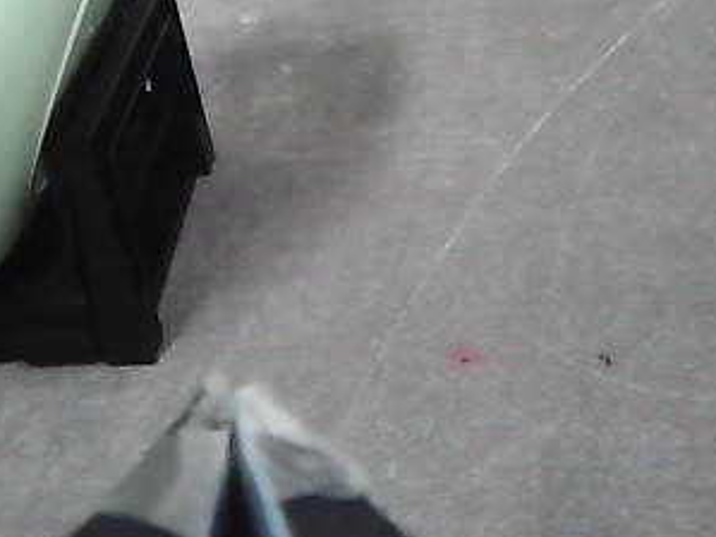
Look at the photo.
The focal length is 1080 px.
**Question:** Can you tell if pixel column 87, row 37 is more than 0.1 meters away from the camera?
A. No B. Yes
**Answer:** B

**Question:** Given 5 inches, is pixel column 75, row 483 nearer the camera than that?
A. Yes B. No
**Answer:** B

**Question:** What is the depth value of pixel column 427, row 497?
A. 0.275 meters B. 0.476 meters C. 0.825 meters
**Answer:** A

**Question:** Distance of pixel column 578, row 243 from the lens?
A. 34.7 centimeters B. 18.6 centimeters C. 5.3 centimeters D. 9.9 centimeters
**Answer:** A

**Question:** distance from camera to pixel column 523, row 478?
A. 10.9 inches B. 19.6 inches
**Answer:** A

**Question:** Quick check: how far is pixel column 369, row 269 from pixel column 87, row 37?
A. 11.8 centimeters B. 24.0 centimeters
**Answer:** A

